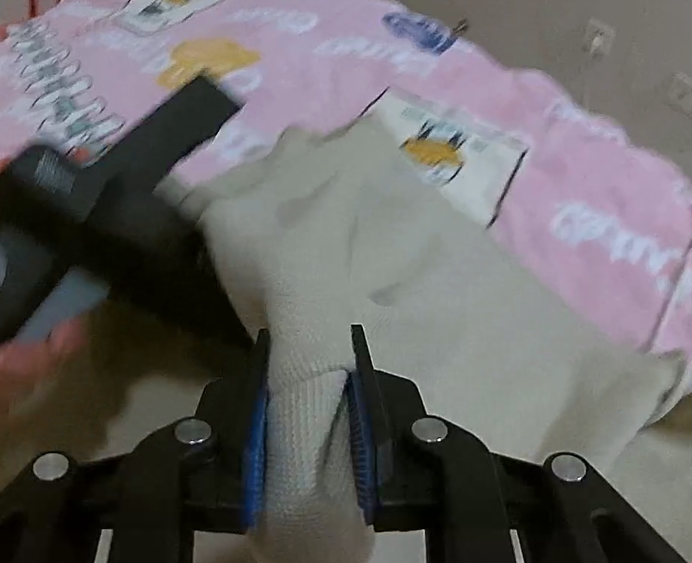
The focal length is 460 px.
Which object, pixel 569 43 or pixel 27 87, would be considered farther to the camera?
pixel 569 43

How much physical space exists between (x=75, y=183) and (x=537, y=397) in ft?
0.76

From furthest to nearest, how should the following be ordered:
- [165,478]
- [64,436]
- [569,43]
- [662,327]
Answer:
[569,43] > [662,327] > [64,436] > [165,478]

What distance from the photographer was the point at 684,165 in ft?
3.46

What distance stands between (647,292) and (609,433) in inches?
5.87

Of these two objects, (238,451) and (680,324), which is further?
(680,324)

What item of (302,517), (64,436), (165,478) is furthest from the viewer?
(64,436)

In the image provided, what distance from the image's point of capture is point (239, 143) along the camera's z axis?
0.39 m

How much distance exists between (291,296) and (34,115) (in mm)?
508

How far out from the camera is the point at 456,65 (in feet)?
1.67

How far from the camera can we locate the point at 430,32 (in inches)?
22.11

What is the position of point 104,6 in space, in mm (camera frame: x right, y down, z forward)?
(-431, -491, 635)

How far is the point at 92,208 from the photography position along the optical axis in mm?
134

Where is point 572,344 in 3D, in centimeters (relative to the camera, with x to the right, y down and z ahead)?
(13.4, 4.0, 24.7)

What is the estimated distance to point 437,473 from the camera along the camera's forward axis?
0.248ft

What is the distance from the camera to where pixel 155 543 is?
0.178 ft

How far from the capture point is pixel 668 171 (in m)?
0.40

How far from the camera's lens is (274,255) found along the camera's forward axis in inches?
5.71

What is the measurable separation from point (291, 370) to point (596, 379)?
19.4 cm

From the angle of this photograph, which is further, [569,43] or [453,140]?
[569,43]

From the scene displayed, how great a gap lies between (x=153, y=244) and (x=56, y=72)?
0.56 m

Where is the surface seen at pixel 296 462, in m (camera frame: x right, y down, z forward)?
(-0.010, 0.042, 0.099)

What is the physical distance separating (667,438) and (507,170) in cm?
25.5
